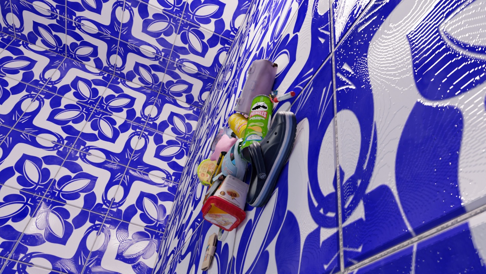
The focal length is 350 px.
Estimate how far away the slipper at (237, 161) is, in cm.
107.9
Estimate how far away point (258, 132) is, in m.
0.980
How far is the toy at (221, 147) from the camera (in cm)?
133.2
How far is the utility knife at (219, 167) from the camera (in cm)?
128.5
